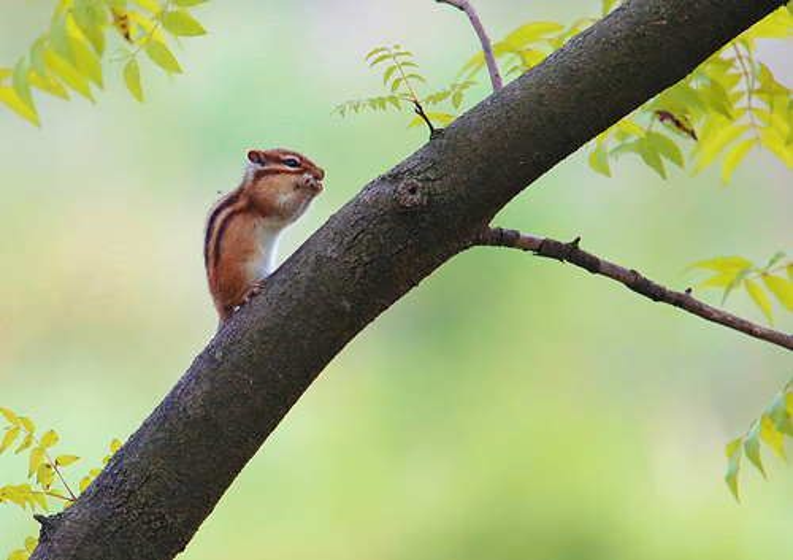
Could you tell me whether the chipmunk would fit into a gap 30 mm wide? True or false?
false
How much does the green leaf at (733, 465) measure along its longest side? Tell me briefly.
About 42 mm, I think.
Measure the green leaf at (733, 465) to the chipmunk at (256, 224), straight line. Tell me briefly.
Around 414 mm.
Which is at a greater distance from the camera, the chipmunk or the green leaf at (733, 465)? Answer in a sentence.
The chipmunk is the farther one.
